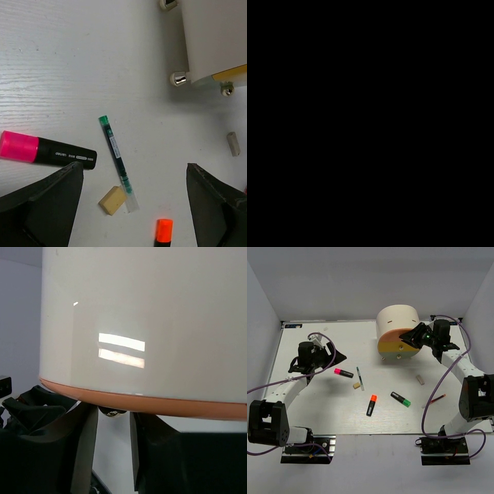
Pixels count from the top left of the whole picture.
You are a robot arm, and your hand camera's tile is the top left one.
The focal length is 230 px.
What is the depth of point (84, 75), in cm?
28.7
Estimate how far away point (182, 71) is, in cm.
37.8
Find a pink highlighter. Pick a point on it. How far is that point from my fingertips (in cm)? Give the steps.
Where the fingertips would meet: pixel (133, 167), depth ~ 14.9 cm
Pink highlighter: pixel (47, 153), depth ~ 24.0 cm
Ahead = object depth - fingertip depth = 24.0 - 14.9 = 9.1 cm
Right of the fingertips ~ -9.4 cm
Down from the fingertips ~ -0.5 cm
Distance = sqrt(ahead**2 + right**2 + down**2) = sqrt(9.1**2 + (-9.4)**2 + (-0.5)**2) = 13.1 cm
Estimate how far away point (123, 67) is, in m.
0.326
